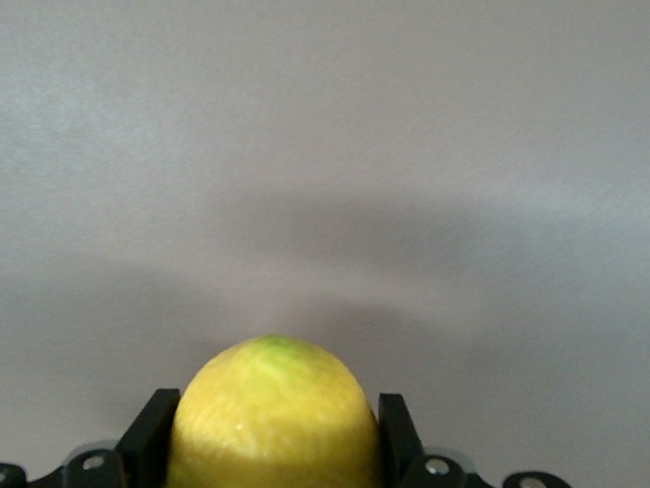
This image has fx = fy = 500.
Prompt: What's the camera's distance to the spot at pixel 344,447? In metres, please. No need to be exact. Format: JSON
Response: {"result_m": 0.13}

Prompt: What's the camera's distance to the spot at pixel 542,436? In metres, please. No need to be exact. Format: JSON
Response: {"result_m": 0.26}

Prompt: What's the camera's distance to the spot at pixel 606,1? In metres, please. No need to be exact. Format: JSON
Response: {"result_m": 0.24}

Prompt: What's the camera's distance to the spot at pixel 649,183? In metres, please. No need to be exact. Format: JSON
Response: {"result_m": 0.25}

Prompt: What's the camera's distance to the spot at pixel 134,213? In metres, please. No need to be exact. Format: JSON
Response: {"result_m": 0.22}

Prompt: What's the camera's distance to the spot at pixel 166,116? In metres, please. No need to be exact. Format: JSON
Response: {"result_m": 0.22}

